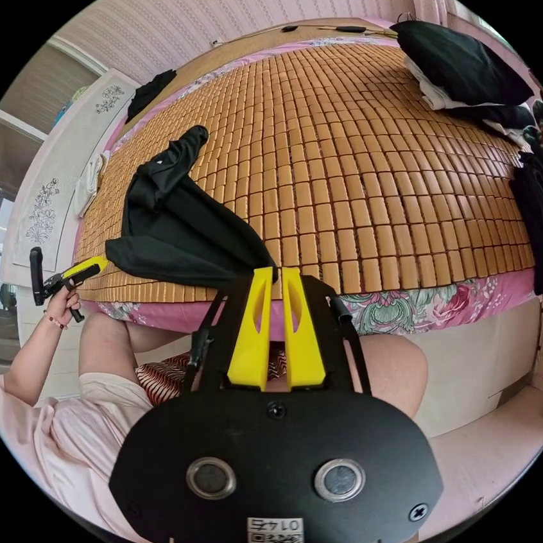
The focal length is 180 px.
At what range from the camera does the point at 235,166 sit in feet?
0.986

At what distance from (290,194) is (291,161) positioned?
67mm

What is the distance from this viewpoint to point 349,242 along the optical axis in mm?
215

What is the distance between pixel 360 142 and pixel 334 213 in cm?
14.1

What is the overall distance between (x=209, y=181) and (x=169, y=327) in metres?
0.309

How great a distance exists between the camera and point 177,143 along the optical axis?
0.339 m

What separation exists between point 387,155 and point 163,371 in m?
0.655

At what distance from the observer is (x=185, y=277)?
0.290 metres

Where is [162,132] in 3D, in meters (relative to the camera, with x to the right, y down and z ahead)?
(-0.394, -0.491, 0.458)

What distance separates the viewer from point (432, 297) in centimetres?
17.5

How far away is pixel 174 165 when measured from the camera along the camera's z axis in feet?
1.055

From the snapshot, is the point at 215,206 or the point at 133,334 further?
the point at 133,334

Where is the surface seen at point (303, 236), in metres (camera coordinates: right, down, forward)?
(0.043, -0.047, 0.236)

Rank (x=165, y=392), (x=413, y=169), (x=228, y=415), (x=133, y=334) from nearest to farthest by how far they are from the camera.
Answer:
(x=228, y=415) → (x=413, y=169) → (x=165, y=392) → (x=133, y=334)

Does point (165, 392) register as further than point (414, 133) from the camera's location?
Yes

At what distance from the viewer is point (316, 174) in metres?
0.242

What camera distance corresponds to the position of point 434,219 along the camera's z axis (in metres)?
0.177

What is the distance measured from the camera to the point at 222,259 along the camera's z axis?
27.6cm

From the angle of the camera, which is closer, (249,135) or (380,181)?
(380,181)

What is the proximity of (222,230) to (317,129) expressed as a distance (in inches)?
9.61

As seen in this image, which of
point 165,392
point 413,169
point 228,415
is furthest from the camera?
point 165,392

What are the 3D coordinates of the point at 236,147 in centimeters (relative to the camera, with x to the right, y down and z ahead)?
(-7.2, -24.6, 30.7)

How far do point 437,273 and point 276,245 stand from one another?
22.4 centimetres
